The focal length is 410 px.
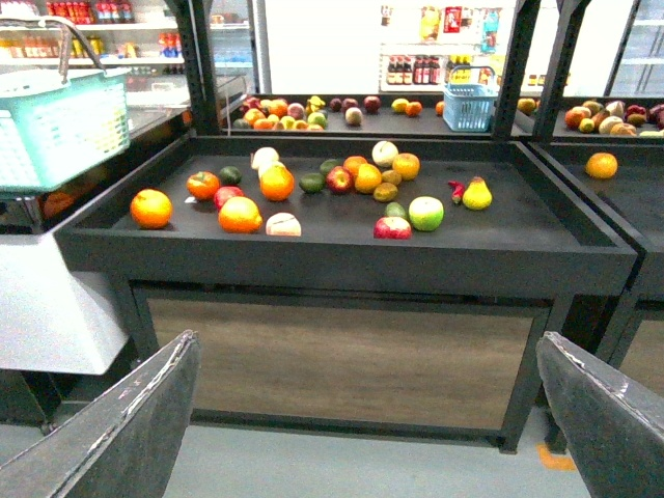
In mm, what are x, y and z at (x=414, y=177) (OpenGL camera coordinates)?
(231, 215, -1165)

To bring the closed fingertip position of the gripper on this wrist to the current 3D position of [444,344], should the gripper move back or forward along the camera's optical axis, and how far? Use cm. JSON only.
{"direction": "forward", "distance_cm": 80.8}

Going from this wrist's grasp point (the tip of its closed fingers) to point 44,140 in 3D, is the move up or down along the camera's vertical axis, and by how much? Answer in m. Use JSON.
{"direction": "up", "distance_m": 0.238}

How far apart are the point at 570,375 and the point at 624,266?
2.720 ft

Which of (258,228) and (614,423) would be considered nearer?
(614,423)

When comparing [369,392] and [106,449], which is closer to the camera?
[106,449]

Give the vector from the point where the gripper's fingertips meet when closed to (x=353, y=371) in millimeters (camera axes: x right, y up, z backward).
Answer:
(41, -252, -864)

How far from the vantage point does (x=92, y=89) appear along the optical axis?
34.78 inches

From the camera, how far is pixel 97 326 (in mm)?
936

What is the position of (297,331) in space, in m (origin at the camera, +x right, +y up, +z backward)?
(-0.079, -0.173, -0.927)

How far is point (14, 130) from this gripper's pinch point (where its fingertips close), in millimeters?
889

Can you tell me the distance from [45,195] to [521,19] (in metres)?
1.261

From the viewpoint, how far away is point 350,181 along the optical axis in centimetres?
108.4

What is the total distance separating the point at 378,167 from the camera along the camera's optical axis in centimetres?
119.2

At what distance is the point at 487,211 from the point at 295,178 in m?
0.519

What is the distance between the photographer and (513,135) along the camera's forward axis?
1301 millimetres

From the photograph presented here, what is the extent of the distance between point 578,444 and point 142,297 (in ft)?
3.186

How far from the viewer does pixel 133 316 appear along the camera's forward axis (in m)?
0.955

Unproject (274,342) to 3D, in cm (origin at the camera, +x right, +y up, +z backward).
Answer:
(-13.3, -20.3, -94.9)

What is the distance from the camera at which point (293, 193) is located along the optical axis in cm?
110.4

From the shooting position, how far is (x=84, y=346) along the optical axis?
0.925 m

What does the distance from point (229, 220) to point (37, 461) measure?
85.6 centimetres

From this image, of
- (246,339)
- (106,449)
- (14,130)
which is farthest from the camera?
(246,339)

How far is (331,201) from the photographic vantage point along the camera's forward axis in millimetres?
1063

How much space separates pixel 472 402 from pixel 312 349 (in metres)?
0.395

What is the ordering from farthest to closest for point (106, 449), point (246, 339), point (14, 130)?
point (246, 339) → point (14, 130) → point (106, 449)

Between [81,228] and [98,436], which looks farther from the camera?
[81,228]
